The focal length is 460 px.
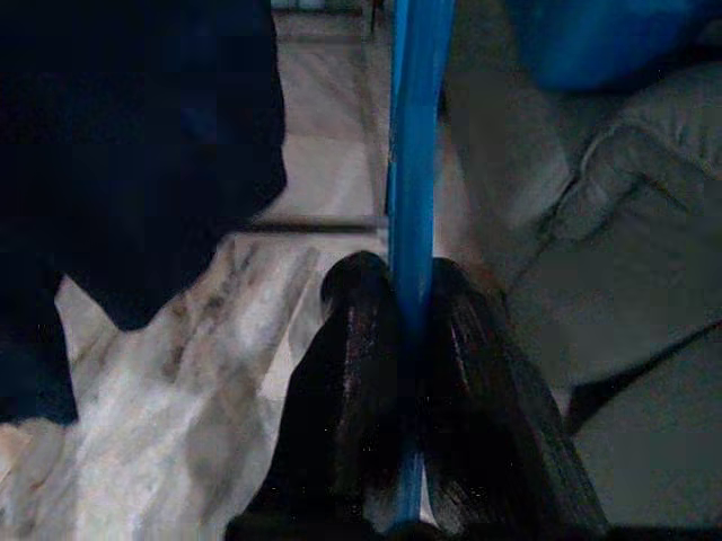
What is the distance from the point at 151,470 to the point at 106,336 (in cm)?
25.1

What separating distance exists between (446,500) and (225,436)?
0.730 meters

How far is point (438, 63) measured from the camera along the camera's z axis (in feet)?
0.220

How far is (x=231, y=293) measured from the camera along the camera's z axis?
33.17 inches

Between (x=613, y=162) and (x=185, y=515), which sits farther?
(x=185, y=515)

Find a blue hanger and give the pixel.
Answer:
(416, 134)

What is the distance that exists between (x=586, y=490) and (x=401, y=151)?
5.5 cm

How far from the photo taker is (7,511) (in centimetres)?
66.5

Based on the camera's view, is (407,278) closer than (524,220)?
Yes

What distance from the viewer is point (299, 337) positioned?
0.806 meters

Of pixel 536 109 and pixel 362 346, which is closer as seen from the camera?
pixel 362 346

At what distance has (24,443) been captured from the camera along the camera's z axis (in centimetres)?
71.0

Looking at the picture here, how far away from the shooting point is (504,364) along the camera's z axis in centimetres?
6.3

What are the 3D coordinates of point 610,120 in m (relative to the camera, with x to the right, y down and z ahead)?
(0.242, -0.141, 0.443)

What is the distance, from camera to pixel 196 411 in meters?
0.737

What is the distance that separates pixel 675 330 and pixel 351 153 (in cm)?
74.2

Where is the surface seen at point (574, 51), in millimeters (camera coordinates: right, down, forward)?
(213, -214, 455)

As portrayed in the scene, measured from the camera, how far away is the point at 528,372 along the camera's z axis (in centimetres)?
6.4
